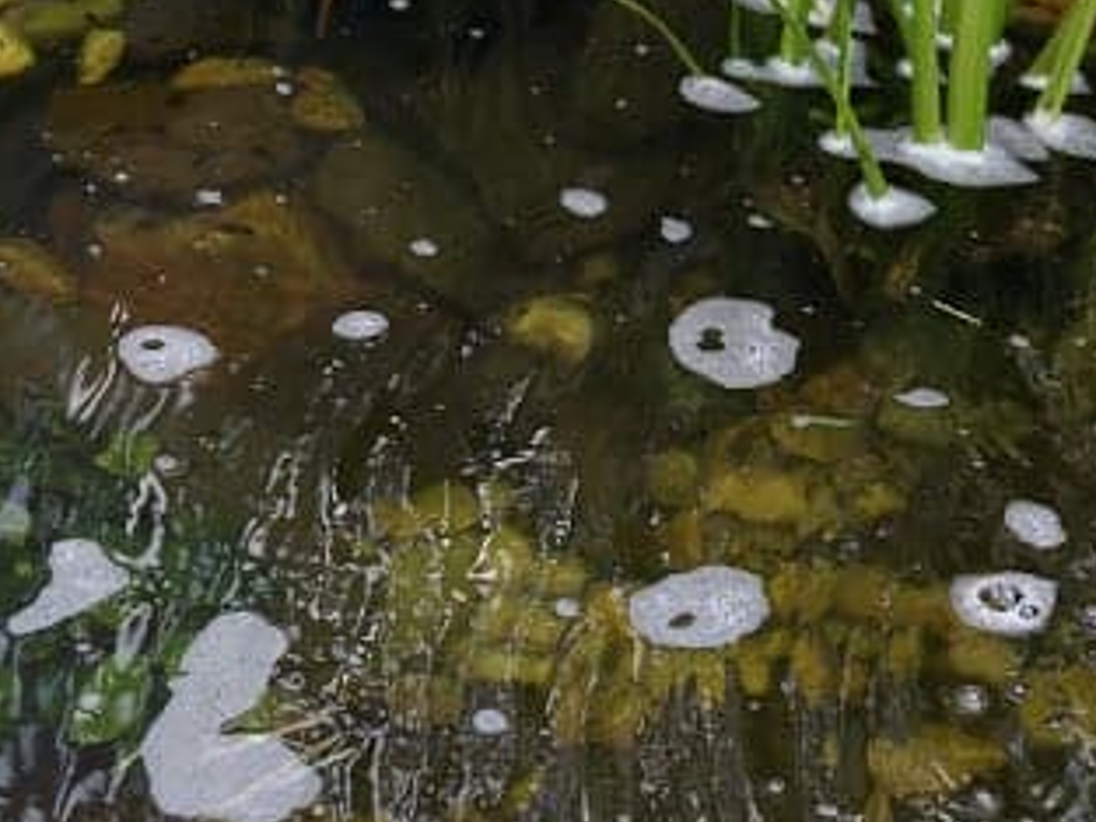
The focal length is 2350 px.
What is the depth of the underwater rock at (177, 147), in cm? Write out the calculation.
Opposite edges: (43, 137), (311, 137)
Actual size ≈ 29.3 cm
Size in the image = 311 - 43 = 268 px
Distance from the camera = focal length * actual size / size in the image = 2350 * 29.3 / 268 = 256.9 cm
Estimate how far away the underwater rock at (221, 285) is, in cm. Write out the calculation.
Opposite edges: (94, 295), (344, 261)
Actual size ≈ 25.7 cm
Size in the image = sqrt((344 - 94)^2 + (295 - 261)^2) = 252 px
Distance from the camera = focal length * actual size / size in the image = 2350 * 25.7 / 252 = 239.7 cm
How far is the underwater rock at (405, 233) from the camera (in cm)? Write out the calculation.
Opposite edges: (315, 164), (502, 299)
Actual size ≈ 24.3 cm
Size in the image = sqrt((502 - 315)^2 + (299 - 164)^2) = 231 px
Distance from the camera = focal length * actual size / size in the image = 2350 * 24.3 / 231 = 247.2 cm
